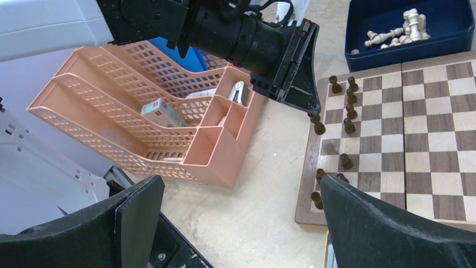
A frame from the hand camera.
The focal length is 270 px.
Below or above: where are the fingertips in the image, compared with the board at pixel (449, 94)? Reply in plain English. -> In the image, the fingertips are below the board at pixel (449, 94).
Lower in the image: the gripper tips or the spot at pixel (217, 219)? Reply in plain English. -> In the image, the spot at pixel (217, 219) appears lower than the gripper tips.
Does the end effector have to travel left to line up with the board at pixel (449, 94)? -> No.
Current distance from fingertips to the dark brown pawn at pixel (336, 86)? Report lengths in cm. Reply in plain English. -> The gap from the gripper tips to the dark brown pawn at pixel (336, 86) is around 38.6 cm.
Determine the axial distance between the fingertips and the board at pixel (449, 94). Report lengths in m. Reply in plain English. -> Depth-wise, along the approach, the board at pixel (449, 94) lies in front of the fingers by 0.221 m.
